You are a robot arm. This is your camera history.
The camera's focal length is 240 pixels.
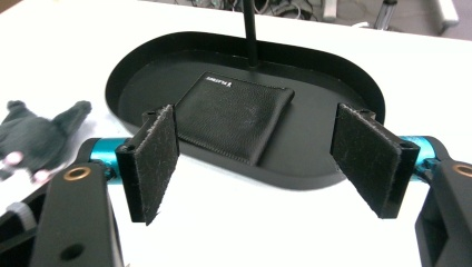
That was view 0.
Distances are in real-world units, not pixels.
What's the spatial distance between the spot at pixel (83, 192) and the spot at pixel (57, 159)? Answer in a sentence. The distance of the spot at pixel (83, 192) from the spot at pixel (57, 159) is about 217 mm.
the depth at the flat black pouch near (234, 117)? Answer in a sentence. The photo places the flat black pouch near (234, 117) at a depth of 244 mm.
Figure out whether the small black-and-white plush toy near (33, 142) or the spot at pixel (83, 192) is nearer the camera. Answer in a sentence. From the camera's viewpoint, the closer of the spot at pixel (83, 192) and the small black-and-white plush toy near (33, 142) is the spot at pixel (83, 192).
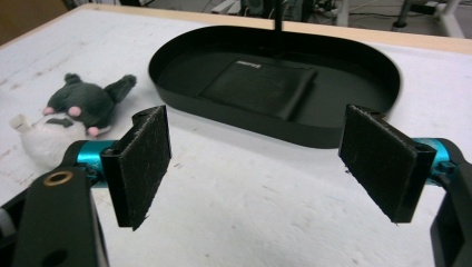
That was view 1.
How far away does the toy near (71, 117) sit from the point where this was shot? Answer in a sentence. From the look of it, the toy near (71, 117) is 238 mm from the camera.
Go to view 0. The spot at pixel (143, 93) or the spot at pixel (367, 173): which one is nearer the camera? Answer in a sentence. Looking at the spot at pixel (143, 93) and the spot at pixel (367, 173), what sits nearer the lens is the spot at pixel (367, 173).
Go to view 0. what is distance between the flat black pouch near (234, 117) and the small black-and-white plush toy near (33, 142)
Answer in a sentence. The distance from the flat black pouch near (234, 117) to the small black-and-white plush toy near (33, 142) is 185 mm.
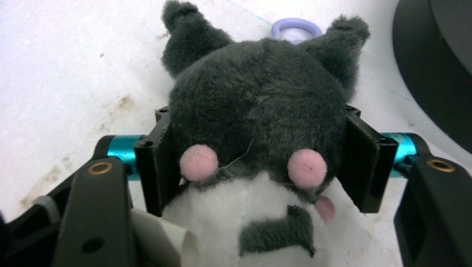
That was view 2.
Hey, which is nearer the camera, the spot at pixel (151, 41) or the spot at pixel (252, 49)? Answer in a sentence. Out of the spot at pixel (151, 41) and the spot at pixel (252, 49), closest to the camera is the spot at pixel (252, 49).
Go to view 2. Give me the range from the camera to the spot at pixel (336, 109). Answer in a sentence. The spot at pixel (336, 109) lies at roughly 79 mm from the camera.
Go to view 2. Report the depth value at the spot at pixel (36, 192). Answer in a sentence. The spot at pixel (36, 192) is at a depth of 121 mm.
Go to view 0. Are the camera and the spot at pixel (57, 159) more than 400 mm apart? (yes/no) no
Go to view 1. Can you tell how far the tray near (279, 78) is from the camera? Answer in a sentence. The photo places the tray near (279, 78) at a depth of 279 mm.
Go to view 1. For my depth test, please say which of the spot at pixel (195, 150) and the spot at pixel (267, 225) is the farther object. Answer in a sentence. Of the spot at pixel (195, 150) and the spot at pixel (267, 225), the one farther from the camera is the spot at pixel (195, 150).
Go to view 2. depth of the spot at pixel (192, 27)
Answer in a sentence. The camera sees the spot at pixel (192, 27) at a depth of 94 mm.
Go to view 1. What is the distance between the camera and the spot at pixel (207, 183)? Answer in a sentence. The camera's distance to the spot at pixel (207, 183) comes out to 217 mm.
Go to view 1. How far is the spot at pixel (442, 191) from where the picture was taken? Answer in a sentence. The spot at pixel (442, 191) has a depth from the camera of 183 mm.
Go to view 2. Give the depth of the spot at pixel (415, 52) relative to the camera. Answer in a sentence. The camera sees the spot at pixel (415, 52) at a depth of 111 mm.
